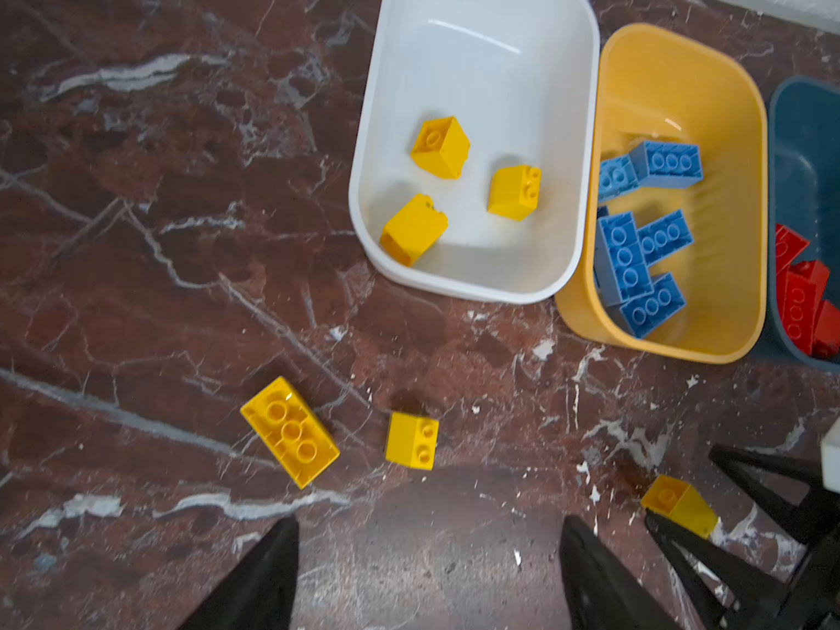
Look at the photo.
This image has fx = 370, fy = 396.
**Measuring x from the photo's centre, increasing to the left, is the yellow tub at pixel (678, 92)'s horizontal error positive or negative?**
negative

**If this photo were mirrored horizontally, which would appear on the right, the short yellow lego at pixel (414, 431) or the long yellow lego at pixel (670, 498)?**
the short yellow lego

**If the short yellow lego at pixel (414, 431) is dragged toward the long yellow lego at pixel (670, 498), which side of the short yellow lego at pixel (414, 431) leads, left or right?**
right

